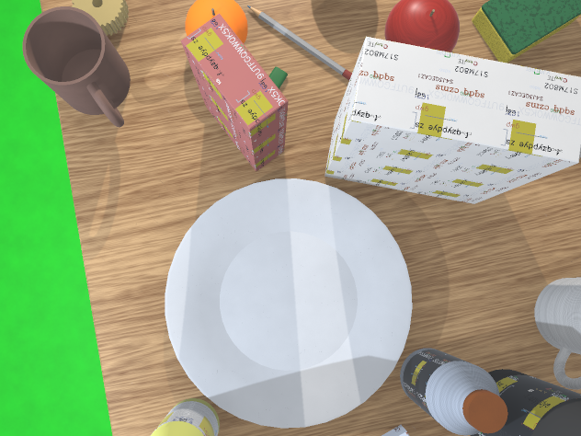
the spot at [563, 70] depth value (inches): 25.3
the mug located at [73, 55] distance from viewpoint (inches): 24.5
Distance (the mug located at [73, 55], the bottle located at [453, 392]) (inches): 19.8
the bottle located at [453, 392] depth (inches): 18.3
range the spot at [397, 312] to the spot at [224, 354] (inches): 7.1
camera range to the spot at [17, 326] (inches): 57.7
